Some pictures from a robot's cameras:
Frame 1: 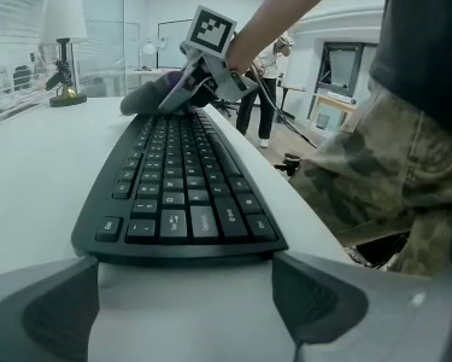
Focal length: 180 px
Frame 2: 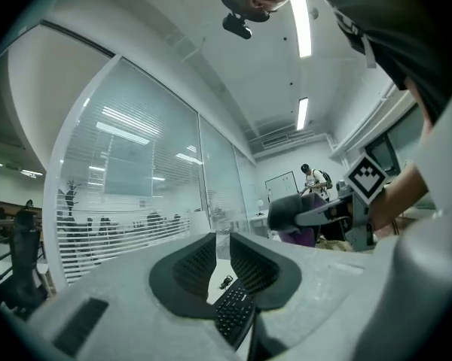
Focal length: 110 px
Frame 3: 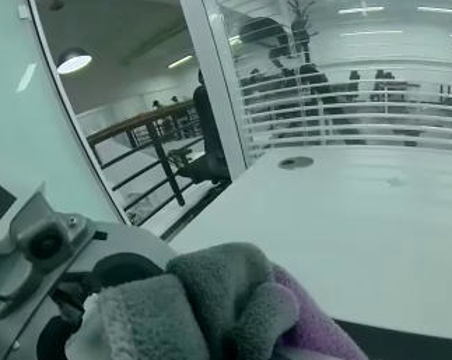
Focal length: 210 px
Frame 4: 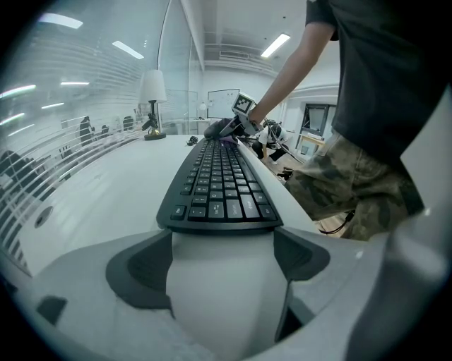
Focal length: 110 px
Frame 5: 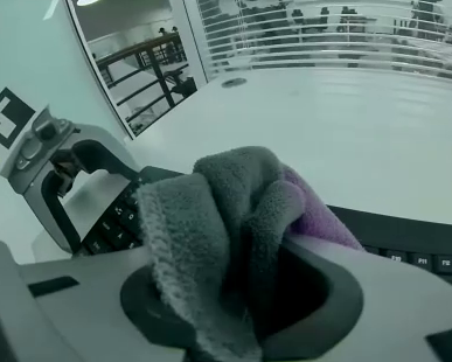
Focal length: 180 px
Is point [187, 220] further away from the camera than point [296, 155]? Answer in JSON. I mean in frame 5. {"estimate": false}
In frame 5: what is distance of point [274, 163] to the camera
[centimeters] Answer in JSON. {"estimate_cm": 9.8}
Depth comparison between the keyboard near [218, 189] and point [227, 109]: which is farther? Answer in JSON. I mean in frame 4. {"estimate": "point [227, 109]"}
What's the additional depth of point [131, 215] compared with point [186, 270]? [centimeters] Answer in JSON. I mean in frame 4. {"estimate_cm": 4.1}
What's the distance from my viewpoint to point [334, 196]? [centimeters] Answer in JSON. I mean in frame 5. {"estimate_cm": 14.3}
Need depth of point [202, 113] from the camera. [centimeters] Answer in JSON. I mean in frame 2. {"estimate_cm": 141.0}
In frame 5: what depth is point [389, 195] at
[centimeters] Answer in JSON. {"estimate_cm": 12.4}
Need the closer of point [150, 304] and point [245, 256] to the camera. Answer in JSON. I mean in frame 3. {"estimate": "point [150, 304]"}
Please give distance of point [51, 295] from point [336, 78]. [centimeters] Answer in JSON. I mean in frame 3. {"estimate_cm": 52.9}
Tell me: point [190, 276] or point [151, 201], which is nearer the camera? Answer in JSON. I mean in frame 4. {"estimate": "point [190, 276]"}
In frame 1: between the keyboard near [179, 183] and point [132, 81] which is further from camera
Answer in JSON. {"estimate": "point [132, 81]"}
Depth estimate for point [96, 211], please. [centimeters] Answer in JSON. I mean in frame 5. {"estimate_cm": 20.3}
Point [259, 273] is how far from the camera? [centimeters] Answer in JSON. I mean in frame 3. {"estimate_cm": 9.2}
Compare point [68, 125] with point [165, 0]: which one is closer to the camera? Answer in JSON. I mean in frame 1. {"estimate": "point [68, 125]"}
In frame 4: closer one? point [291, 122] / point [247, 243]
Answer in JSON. {"estimate": "point [247, 243]"}
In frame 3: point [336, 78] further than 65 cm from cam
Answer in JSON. {"estimate": false}
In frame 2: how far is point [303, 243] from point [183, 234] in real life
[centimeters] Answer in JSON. {"estimate_cm": 82.5}
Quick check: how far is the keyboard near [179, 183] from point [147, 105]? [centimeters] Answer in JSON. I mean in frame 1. {"estimate_cm": 22.0}
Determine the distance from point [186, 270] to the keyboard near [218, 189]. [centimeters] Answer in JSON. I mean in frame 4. {"estimate_cm": 9.7}
